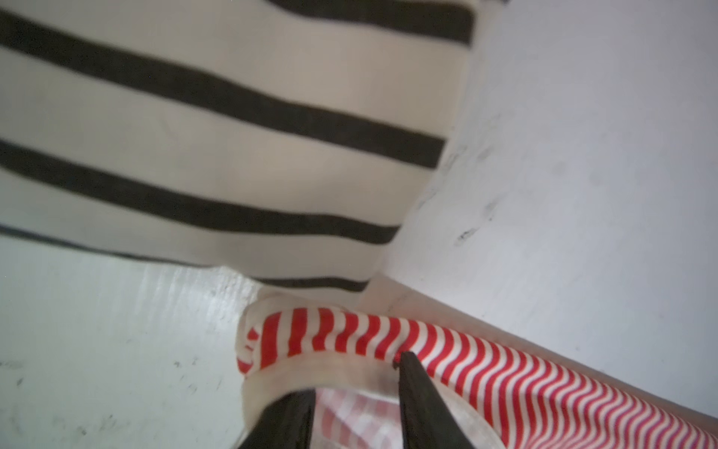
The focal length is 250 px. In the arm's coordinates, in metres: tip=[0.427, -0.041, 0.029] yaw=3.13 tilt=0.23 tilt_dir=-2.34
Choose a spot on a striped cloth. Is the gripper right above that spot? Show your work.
Striped cloth: at (544, 406)
Spot straight below the gripper: (355, 368)
Offset right in the image: about 0.105 m
Offset up in the image: about -0.051 m
Image right, in the arm's axes = (cos(yaw), sin(yaw)) = (cos(3.13), sin(3.13)) = (-1.000, 0.012)
Image up, in the arm's axes = (-sin(yaw), cos(yaw)) = (-0.012, -1.000)
Move = offset right * image right + offset up * image up = 0.105 * (-1.000, 0.012) + (-0.051) * (-0.012, -1.000) = (-0.104, 0.052) m
Goal = tip + move = (0.427, -0.041) + (-0.104, 0.052) = (0.323, 0.011) m
Length of the move = sqrt((-0.104)^2 + 0.052^2) = 0.116 m
Lined up (within 0.02 m)? 0.116 >= 0.02, so no
